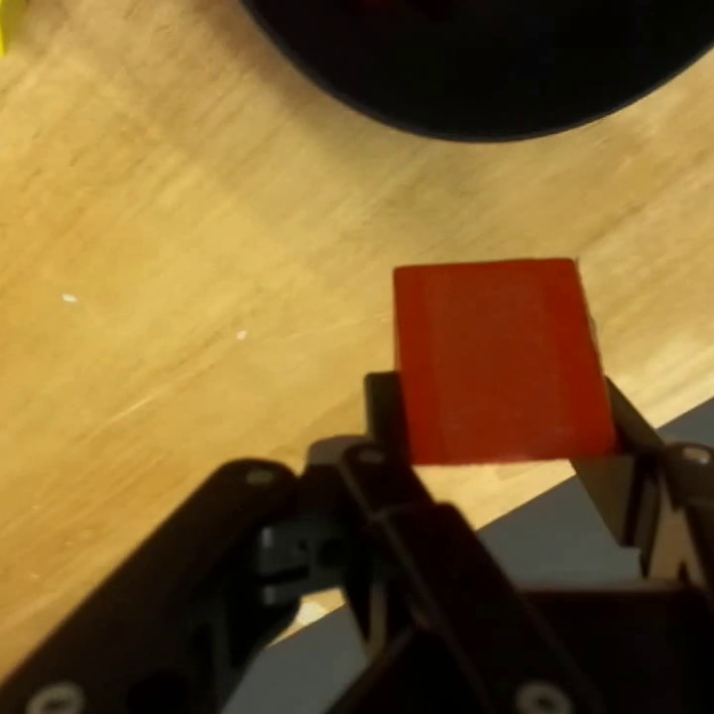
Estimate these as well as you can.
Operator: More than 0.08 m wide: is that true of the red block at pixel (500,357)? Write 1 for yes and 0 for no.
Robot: 0
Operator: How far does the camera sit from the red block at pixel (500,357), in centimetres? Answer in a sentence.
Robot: The red block at pixel (500,357) appears at a camera distance of 14.2 cm.
